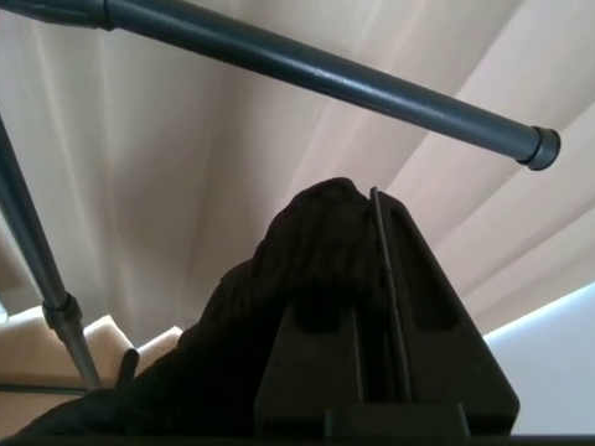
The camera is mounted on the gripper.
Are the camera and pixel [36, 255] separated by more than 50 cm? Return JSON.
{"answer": false}
